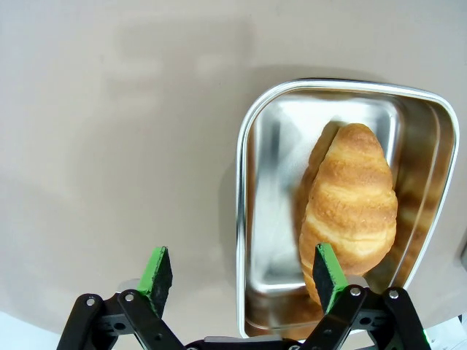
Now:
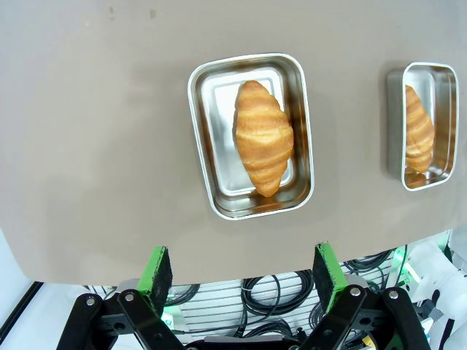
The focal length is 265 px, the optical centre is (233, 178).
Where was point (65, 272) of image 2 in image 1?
[23, 313]
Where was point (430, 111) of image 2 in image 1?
out of view
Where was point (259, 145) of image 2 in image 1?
[347, 255]
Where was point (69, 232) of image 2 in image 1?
[23, 280]
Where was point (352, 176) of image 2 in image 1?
[425, 267]
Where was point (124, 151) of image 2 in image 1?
[92, 200]
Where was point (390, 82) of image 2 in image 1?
out of view
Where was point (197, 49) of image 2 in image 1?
[258, 30]
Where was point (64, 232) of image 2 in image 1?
[17, 278]
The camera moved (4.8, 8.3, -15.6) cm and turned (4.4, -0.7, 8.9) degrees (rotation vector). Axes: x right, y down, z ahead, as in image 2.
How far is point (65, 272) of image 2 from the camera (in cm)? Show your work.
Match in image 1: (23, 313)
Lens distortion: too large to triangulate
Depth ~ 39.6 cm
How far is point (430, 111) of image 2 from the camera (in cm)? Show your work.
Match in image 1: out of view, so can't triangulate
Depth ~ 34.2 cm
